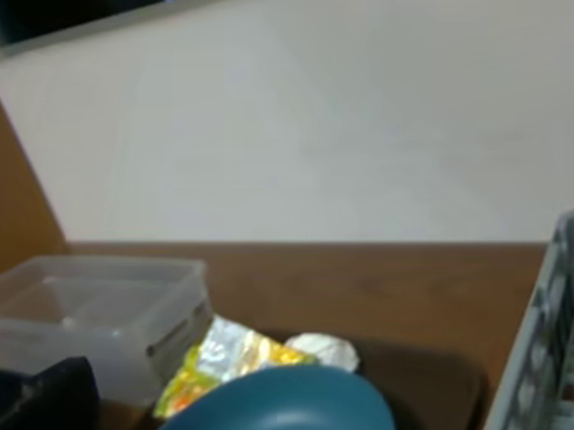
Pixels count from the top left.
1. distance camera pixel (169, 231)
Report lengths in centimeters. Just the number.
98
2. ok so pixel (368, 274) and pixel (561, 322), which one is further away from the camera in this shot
pixel (368, 274)
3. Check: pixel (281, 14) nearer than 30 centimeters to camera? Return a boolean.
False
